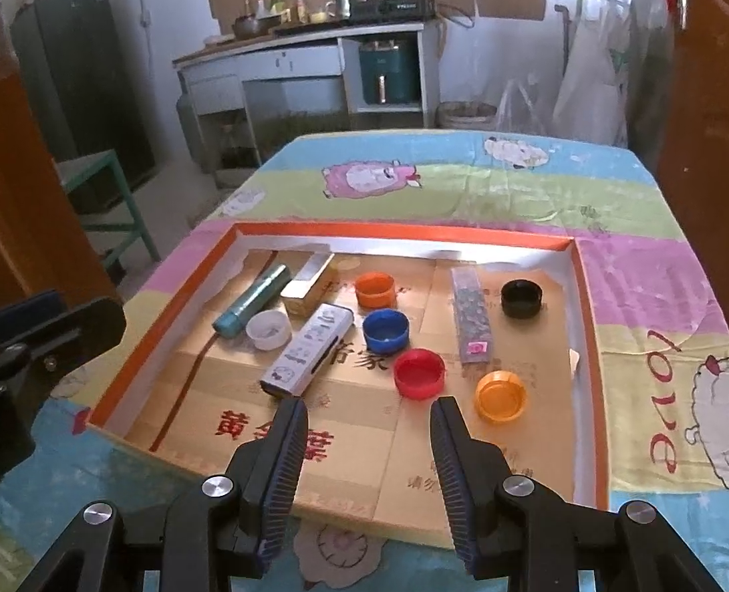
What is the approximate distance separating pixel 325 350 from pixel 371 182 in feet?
0.877

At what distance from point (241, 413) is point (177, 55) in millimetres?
2683

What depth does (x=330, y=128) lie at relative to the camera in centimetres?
183.0

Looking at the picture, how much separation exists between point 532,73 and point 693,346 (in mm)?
1860

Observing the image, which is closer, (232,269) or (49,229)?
(49,229)

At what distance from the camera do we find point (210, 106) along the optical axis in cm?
177.3

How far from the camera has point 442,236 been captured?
1.051 ft

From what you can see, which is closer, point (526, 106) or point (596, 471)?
point (596, 471)

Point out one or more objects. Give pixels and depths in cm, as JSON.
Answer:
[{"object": "orange-rimmed tray", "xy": [240, 244], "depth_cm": 37.5}, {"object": "bench", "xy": [681, 298], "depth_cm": 26.8}]

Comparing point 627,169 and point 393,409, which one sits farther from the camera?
point 627,169

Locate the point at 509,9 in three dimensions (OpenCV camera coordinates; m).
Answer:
(0.669, -1.343, 1.503)

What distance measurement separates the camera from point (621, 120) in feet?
3.561

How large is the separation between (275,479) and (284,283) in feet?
0.854

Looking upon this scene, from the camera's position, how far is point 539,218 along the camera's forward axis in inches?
14.61

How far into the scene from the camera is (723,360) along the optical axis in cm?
21.6

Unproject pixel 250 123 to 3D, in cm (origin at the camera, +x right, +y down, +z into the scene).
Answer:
(-54.1, -81.9, 178.9)

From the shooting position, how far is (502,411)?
0.707ft

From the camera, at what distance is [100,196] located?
2.152 metres
